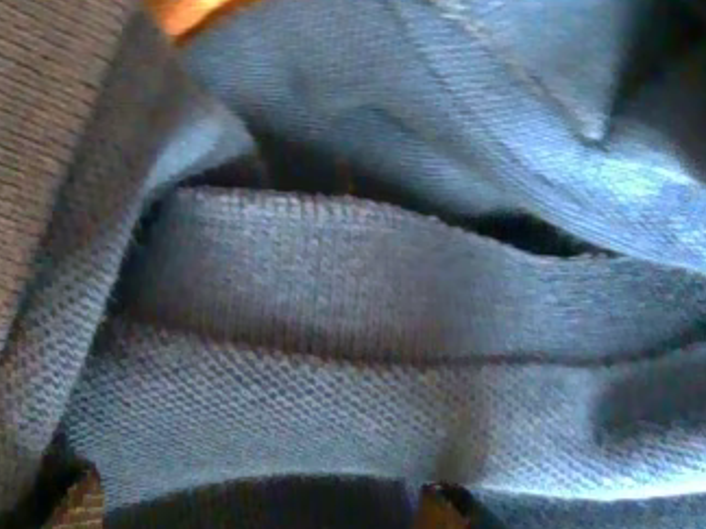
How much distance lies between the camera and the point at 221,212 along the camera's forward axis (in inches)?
4.25

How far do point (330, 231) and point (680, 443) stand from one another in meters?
0.070

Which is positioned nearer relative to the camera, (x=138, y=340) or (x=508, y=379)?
(x=138, y=340)

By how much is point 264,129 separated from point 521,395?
0.205 ft

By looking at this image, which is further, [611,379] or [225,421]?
[611,379]

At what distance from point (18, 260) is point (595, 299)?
0.093 meters

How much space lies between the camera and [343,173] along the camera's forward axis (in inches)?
4.91

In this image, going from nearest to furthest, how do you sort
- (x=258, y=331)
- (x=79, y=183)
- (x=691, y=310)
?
(x=79, y=183) → (x=258, y=331) → (x=691, y=310)

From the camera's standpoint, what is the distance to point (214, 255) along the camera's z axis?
109 millimetres

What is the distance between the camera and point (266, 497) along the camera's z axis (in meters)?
0.121

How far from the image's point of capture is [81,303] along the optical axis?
0.287ft

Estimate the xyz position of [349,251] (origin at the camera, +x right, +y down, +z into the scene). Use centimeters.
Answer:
(-0.1, -0.2, 11.4)

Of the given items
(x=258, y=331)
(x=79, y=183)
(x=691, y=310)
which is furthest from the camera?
(x=691, y=310)

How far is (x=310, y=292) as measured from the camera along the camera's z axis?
0.367 feet

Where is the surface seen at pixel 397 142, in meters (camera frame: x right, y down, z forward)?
(0.007, -0.021, 0.121)

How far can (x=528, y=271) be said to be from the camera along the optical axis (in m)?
0.124

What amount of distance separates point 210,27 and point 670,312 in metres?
0.093

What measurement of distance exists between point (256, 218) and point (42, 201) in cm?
3.4

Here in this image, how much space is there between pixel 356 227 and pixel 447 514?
0.154ft

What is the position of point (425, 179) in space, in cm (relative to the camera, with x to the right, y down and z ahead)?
(1.2, -1.4, 12.2)

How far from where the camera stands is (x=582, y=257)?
0.126 metres

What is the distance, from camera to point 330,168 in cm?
12.5
